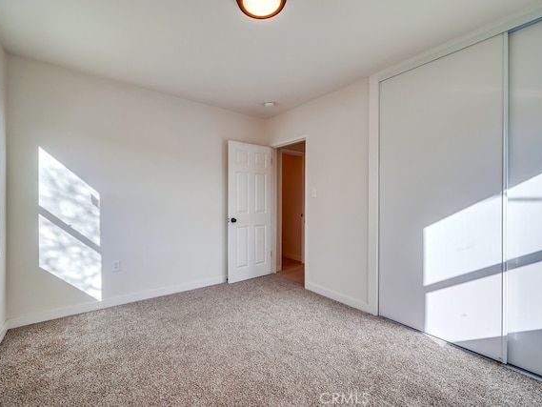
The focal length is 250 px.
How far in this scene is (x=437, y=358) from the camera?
195cm

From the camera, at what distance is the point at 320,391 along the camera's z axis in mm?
1588

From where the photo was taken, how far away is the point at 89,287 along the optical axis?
2647 mm

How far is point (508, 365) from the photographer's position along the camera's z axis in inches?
74.0

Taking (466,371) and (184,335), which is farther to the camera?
(184,335)

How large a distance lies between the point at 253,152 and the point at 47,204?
254 centimetres

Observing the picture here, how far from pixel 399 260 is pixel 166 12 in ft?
9.37

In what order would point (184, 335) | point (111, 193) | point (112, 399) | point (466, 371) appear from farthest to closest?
point (111, 193)
point (184, 335)
point (466, 371)
point (112, 399)

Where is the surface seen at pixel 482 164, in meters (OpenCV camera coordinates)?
(1.63, -0.30, 2.00)

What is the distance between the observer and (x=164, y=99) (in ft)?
10.3

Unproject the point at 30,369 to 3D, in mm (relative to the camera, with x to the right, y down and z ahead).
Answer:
(-1705, 1170, 1732)

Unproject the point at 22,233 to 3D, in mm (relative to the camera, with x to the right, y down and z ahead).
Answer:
(-2357, 279, 2318)

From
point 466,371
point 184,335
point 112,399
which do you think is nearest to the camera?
point 112,399

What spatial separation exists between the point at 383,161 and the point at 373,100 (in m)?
0.65

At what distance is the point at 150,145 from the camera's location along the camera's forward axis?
303cm

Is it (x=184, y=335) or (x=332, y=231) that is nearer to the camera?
(x=184, y=335)

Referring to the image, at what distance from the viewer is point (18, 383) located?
1599 mm

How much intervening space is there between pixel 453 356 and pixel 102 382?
253 centimetres

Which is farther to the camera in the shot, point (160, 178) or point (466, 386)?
point (160, 178)

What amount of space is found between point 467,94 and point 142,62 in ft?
9.43

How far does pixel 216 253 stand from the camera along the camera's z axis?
3603 mm

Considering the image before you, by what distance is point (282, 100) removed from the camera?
11.0ft

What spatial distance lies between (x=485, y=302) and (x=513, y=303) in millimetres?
162
